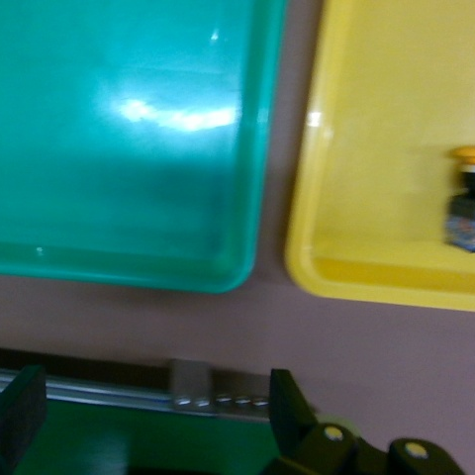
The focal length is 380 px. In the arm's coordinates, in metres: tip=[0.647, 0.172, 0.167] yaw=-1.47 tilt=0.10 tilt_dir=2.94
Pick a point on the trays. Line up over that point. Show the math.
Trays: at (154, 228)
Going straight down, the gripper lands at: (176, 274)
Error right in the picture ≈ -0.019 m
Error up in the picture ≈ 0.035 m
Picture right, in the arm's axes = (cos(yaw), sin(yaw)) = (cos(-1.47), sin(-1.47)) = (0.101, -0.995)
Picture up, in the arm's axes = (-sin(yaw), cos(yaw)) = (0.995, 0.101)
Move = error right × picture right + error up × picture up = -0.019 × (0.101, -0.995) + 0.035 × (0.995, 0.101) = (0.033, 0.022) m
Target = tip + move = (0.647, 0.172) + (0.033, 0.022) = (0.680, 0.194) m
Distance to move = √(0.033² + 0.022²) = 0.040 m
Lined up to begin with (within 0.02 m)? 0.040 ≥ 0.02, so no
